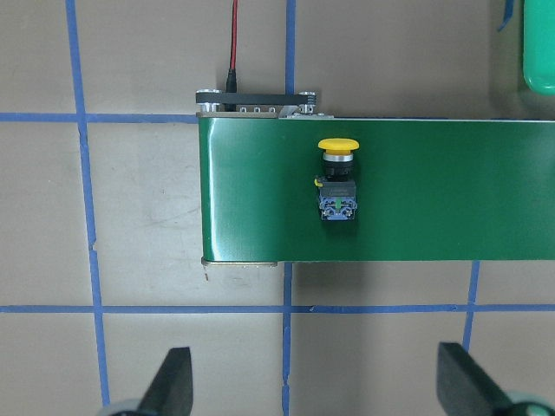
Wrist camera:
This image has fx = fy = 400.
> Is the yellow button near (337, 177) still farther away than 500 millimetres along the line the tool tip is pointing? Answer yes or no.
No
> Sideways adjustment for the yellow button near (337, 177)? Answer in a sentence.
The horizontal offset in the image from the tool tip to the yellow button near (337, 177) is 1.7 inches right.
